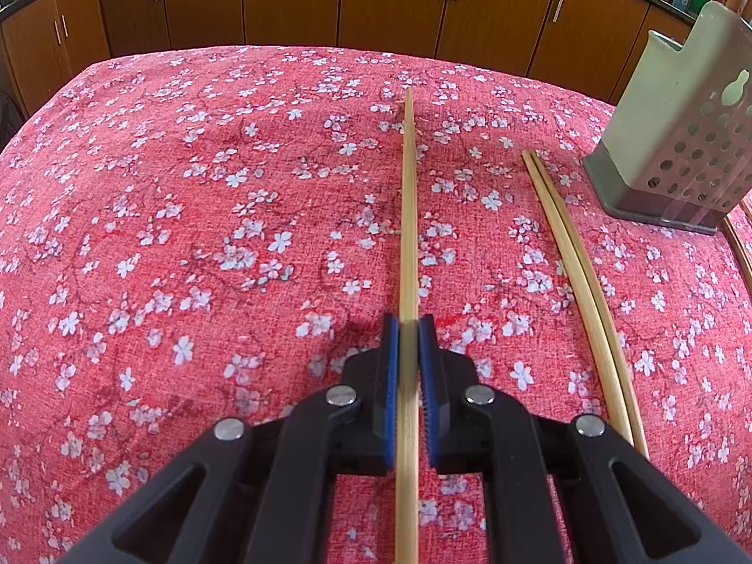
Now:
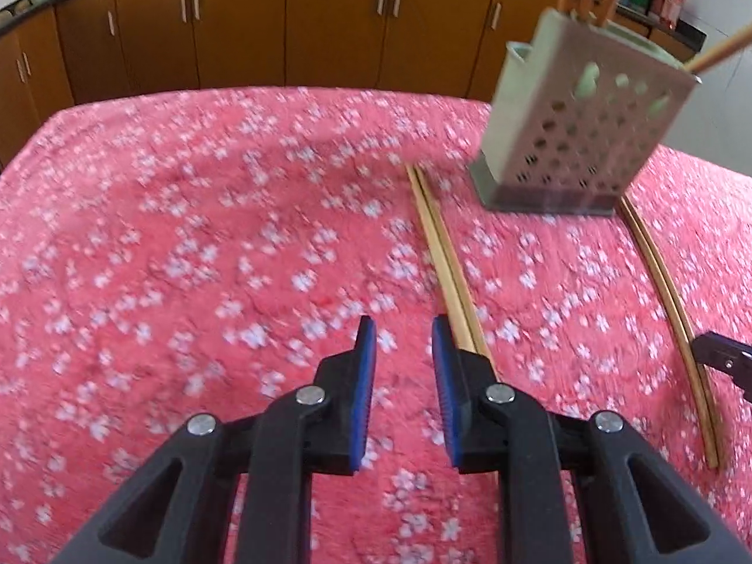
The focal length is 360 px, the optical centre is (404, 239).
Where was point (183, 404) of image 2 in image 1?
hidden
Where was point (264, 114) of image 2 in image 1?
[345, 76]
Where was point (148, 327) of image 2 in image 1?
[190, 343]
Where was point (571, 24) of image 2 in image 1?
[737, 22]
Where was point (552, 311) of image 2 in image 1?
[681, 339]
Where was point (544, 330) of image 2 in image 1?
[675, 362]
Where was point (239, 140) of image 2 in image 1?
[316, 101]
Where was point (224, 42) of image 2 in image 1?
[275, 14]
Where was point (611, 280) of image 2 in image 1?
[723, 306]
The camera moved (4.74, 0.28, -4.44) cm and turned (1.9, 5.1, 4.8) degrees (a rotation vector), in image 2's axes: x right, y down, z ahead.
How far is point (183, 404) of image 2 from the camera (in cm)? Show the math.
Same point in image 1: hidden, so can't triangulate
Depth: about 12.7 cm
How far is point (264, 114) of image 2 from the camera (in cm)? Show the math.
Same point in image 1: (345, 76)
Lens distortion: too large to triangulate
Depth: about 28.5 cm
